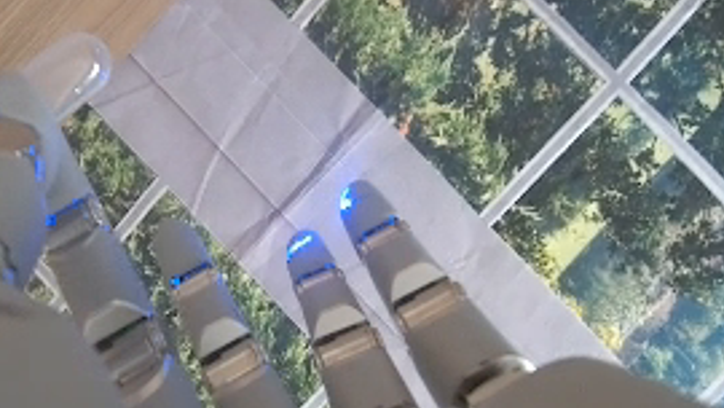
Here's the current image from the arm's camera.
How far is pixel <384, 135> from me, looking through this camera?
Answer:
18.5 in
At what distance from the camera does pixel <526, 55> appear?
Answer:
18.9 in
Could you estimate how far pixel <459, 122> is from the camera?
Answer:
18.7 in
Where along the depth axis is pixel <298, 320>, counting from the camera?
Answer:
17.7 in
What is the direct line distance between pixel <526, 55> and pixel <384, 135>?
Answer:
4.5 in
